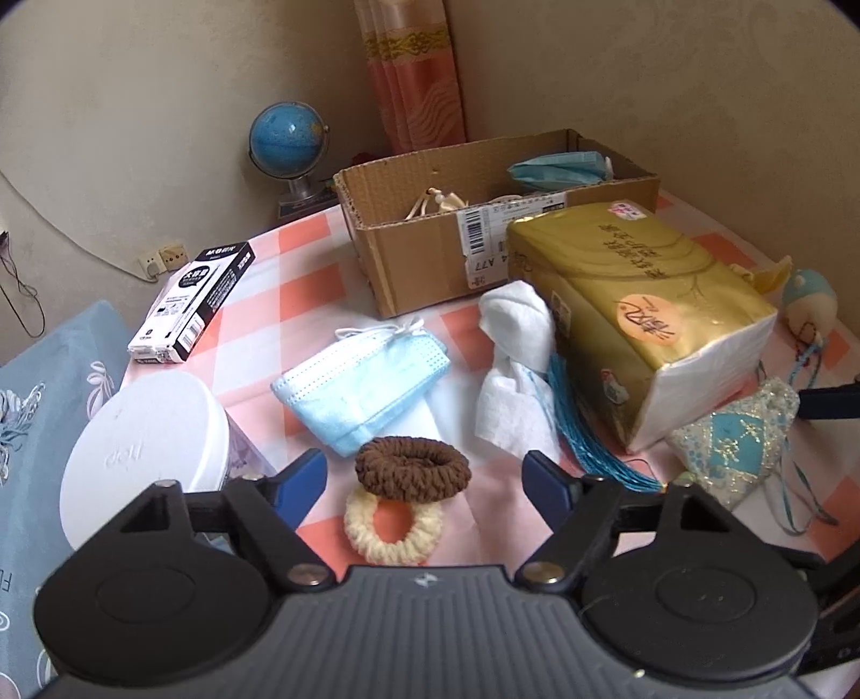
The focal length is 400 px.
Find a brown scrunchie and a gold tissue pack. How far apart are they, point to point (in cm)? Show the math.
Brown scrunchie: pixel (407, 469), depth ≈ 15.0 cm
Gold tissue pack: pixel (661, 331), depth ≈ 14.0 cm
Offset in the image plane ≈ 11.4 cm
Depth offset = 15.0 − 14.0 = 1.0 cm
Total distance = √(offset in the image plane² + depth offset²) = √(11.4² + 1.0²) = 11.4 cm
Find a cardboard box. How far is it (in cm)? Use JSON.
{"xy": [174, 323], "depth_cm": 28.6}
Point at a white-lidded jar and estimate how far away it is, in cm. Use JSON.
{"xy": [165, 428], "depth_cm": 13.7}
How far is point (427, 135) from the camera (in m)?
0.752
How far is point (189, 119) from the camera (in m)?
0.843
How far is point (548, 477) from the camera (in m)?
0.116
